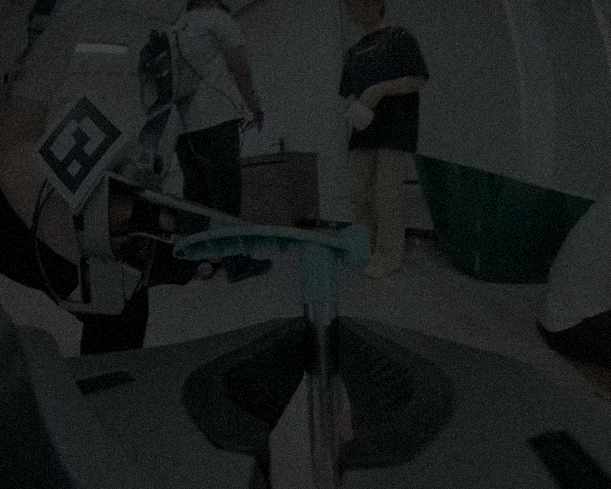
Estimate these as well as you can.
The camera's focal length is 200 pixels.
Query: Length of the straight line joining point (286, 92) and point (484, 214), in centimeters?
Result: 194.8 cm.
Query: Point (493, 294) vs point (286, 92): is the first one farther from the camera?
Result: No.
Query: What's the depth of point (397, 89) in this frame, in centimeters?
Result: 64.6 cm.
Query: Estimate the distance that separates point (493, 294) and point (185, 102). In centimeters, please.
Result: 181.3 cm.
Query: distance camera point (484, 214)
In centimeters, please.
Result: 73.9 cm.
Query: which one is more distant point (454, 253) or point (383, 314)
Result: Point (454, 253).
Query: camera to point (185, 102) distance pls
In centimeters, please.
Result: 70.8 cm.
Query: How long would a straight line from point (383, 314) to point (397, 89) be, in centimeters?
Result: 100.6 cm.
